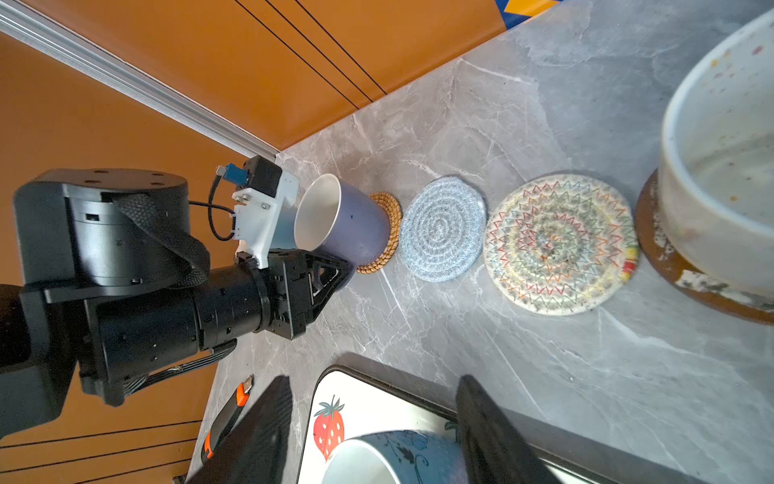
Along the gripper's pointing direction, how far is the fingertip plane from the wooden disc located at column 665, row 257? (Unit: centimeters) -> 7.8
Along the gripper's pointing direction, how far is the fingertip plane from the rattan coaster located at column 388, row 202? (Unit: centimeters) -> 27.5
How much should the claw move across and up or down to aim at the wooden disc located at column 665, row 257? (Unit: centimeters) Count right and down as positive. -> [17.7, -0.1]
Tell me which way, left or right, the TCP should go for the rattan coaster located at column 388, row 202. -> right
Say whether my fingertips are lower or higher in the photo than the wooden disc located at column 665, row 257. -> lower
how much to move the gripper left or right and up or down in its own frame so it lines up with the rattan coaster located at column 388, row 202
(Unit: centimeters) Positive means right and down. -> [1.8, 3.8]
